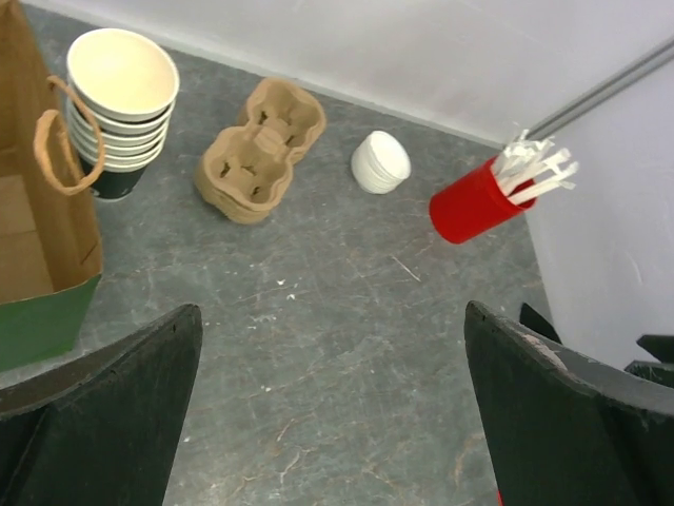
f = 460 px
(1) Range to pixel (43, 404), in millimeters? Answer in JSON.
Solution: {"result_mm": 72}
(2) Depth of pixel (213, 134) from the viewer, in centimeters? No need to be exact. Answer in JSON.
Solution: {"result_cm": 65}
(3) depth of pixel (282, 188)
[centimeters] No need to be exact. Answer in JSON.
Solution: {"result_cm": 58}
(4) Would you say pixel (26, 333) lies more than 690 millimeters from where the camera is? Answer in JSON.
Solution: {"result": false}
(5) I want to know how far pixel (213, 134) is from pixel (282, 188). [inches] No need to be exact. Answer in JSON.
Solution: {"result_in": 6}
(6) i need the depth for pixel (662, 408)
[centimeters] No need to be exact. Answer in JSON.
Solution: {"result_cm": 6}
